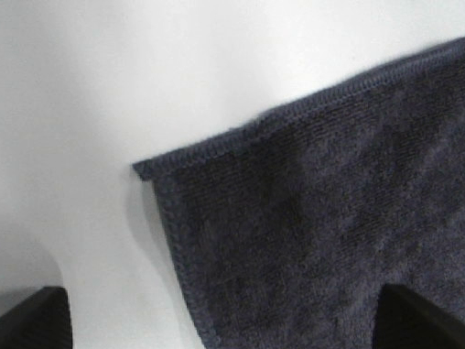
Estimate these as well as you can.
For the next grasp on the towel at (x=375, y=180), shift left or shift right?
right
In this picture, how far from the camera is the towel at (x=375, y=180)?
16.8 cm
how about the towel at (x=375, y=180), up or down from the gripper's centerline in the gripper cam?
up
